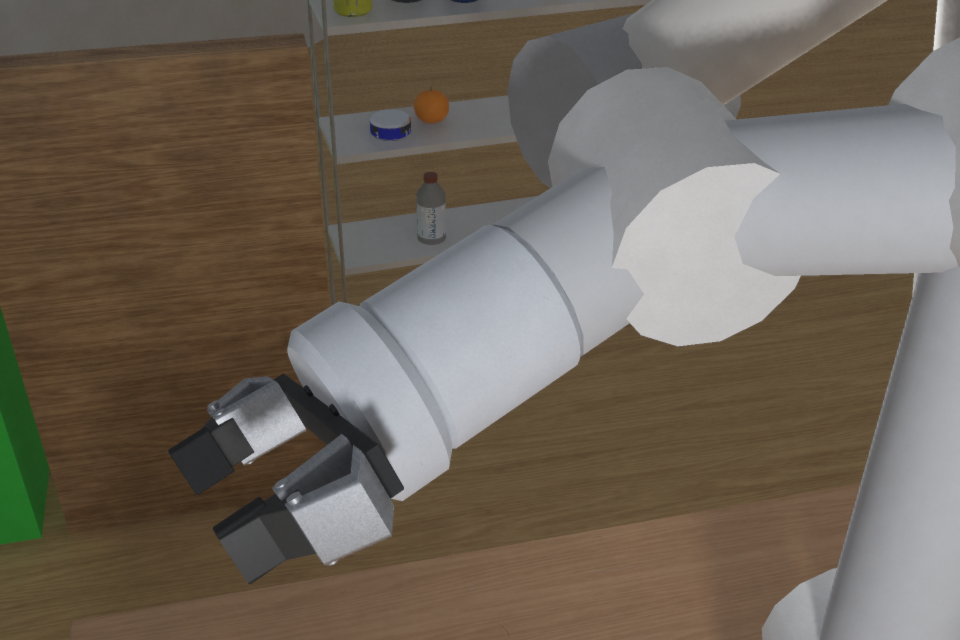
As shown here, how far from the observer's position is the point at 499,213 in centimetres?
252.3

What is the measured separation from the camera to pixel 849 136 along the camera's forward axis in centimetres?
37.5

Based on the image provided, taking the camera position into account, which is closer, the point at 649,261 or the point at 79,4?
the point at 649,261

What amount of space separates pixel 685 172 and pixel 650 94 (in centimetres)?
5.8

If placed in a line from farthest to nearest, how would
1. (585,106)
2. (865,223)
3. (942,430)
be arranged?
(585,106), (942,430), (865,223)

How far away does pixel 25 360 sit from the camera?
6.019 ft

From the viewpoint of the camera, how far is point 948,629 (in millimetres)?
464

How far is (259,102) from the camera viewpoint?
1669mm

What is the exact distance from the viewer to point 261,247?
5.959 ft

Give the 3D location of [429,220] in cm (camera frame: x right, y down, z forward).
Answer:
(-11.1, -21.8, 237.1)

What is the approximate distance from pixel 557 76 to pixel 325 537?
0.308 metres

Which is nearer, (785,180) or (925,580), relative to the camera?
(785,180)

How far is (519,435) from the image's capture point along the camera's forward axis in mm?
2325

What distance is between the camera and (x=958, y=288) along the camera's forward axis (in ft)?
1.234

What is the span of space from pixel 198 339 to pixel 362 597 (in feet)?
3.829

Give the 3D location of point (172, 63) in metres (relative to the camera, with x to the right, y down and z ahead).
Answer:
(-0.455, -0.379, 1.602)

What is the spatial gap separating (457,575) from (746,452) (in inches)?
61.97

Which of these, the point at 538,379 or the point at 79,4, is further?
the point at 79,4

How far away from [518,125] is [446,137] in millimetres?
1680

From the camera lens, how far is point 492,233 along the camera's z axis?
0.393 metres

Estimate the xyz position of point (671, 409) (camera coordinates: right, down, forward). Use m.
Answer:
(0.424, 0.198, 2.400)

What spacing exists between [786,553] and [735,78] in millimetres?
457

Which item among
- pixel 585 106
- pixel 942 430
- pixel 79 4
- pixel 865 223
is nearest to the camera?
pixel 865 223
